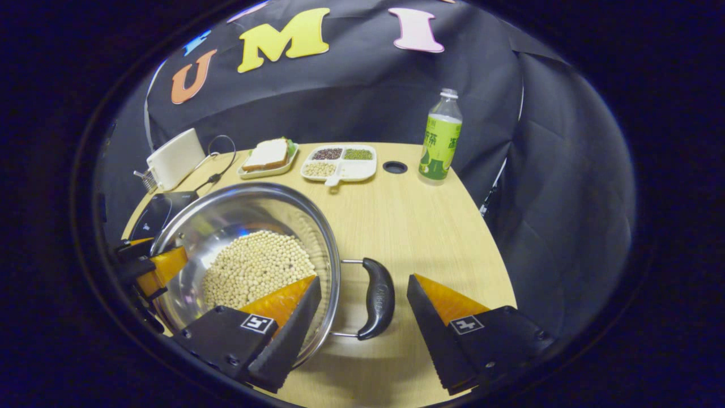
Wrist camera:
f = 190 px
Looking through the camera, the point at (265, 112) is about 50.0 centimetres away.
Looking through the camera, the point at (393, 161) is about 41.6 centimetres away.
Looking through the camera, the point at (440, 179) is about 33.3 centimetres away.
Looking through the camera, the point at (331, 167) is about 37.3 centimetres away.
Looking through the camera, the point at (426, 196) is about 32.1 centimetres away.
